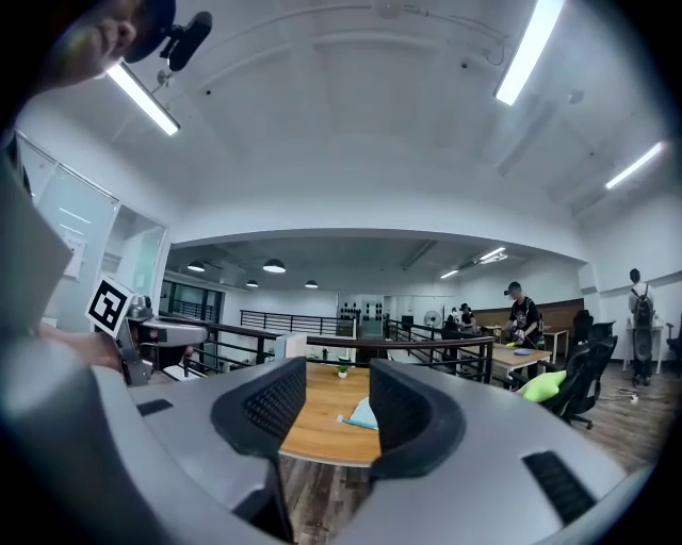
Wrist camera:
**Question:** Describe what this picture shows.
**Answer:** A fisheye view from a gripper in a white-walled office or lab, with a wooden table between the jaws, dark railings behind it and people working in the background.

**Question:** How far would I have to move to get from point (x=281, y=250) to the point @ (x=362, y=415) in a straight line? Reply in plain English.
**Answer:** Just about 16.5 feet.

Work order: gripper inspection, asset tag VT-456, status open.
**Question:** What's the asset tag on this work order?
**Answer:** VT-456

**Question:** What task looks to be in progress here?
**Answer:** Probably handling the light blue item on the table with a gripper

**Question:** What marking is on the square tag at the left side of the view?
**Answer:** It has a black-and-white blocky fiducial pattern, like an ArUco marker.

